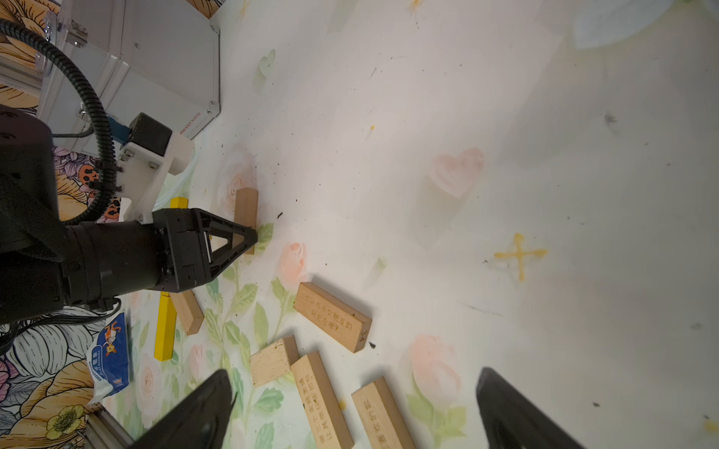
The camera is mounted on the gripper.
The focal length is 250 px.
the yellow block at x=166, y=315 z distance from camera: 40.0 cm
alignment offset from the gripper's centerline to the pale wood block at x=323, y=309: left 2.7 cm; down 6.6 cm
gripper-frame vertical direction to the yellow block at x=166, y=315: down
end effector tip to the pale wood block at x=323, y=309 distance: 12.9 cm
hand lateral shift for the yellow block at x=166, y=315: left 29.9 cm
